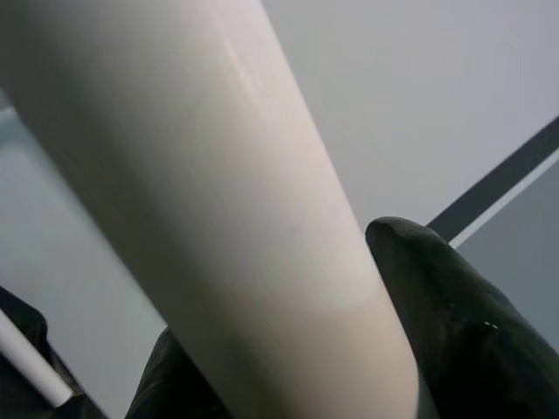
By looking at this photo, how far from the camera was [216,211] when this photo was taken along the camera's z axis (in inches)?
2.04

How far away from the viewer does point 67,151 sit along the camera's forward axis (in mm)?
51

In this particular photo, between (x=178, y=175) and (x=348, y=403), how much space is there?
0.043 metres

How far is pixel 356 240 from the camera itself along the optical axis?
5.8 cm

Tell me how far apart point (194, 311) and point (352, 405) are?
1.15 inches

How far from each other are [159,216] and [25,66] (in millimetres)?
26

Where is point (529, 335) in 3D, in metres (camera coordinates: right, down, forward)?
(0.040, 0.021, 0.057)

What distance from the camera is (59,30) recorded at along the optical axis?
0.146 feet

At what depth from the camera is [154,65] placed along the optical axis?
0.154ft

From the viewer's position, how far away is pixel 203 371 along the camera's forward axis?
0.198 ft

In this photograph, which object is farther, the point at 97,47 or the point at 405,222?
the point at 405,222

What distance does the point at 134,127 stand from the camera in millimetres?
48

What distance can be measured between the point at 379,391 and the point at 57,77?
6.6cm

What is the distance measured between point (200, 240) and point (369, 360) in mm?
32

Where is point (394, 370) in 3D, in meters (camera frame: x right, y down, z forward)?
(0.019, 0.027, 0.058)

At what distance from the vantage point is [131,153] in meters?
0.049

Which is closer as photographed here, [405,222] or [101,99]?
[101,99]

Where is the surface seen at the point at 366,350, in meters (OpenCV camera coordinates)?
(0.013, 0.023, 0.055)

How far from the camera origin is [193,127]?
0.049 m
